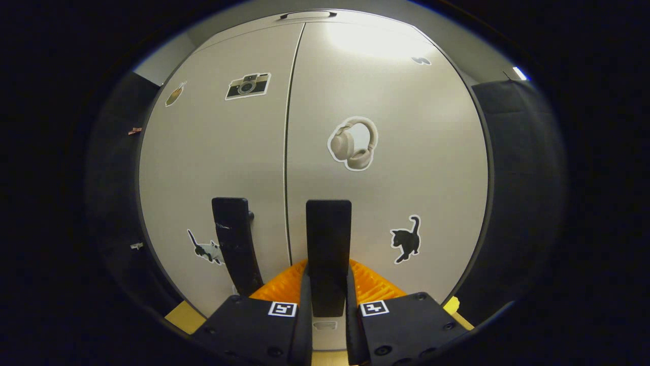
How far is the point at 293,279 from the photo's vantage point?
10.3 centimetres

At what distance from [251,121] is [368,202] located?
15.7 cm

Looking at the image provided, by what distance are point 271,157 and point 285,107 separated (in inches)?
2.51

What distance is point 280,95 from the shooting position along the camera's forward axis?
150 millimetres

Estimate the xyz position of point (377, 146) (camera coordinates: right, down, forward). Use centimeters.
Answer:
(5.2, -4.7, 15.5)

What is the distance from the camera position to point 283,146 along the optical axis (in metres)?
0.152

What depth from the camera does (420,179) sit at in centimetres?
15.9

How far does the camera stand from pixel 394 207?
159 millimetres

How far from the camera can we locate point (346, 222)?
0.347 feet

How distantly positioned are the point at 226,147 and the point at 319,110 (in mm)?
110

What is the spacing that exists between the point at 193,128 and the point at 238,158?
99 mm

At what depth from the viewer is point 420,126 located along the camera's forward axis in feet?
0.515

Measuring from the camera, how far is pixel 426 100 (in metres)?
0.158

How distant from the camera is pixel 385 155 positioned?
0.156 metres

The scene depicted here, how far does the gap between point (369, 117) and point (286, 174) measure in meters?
0.110

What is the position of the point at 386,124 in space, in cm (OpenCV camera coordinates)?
(6.4, -7.5, 15.5)

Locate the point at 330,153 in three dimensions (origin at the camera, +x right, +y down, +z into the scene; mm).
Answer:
(5, -36, 153)

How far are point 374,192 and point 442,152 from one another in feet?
0.363
